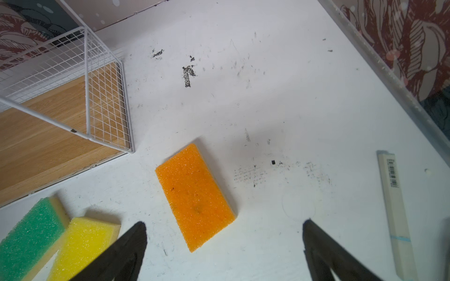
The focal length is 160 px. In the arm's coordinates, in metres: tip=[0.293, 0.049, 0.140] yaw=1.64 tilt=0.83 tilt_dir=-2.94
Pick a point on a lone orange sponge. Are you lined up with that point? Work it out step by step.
Lone orange sponge: pixel (196, 196)
Where the gripper would land if lowered vertically: (237, 212)
Offset right in the picture: about -0.053 m
Offset up in the picture: about 0.021 m
Picture right, in the arm's axes = (cos(yaw), sin(yaw)) = (cos(1.64), sin(1.64)) = (-0.069, 0.998)
Picture up, in the arm's axes = (-sin(yaw), cos(yaw)) = (-0.998, -0.069)
Move = offset right * picture right + offset up * picture up = -0.053 * (-0.069, 0.998) + 0.021 * (-0.998, -0.069) = (-0.017, -0.054) m
Goal = tip + move = (0.293, 0.049) + (-0.017, -0.054) = (0.276, -0.005) m
Distance to move = sqrt((-0.017)^2 + (-0.054)^2) = 0.057 m
Lined up (within 0.02 m)? 0.057 >= 0.02, so no
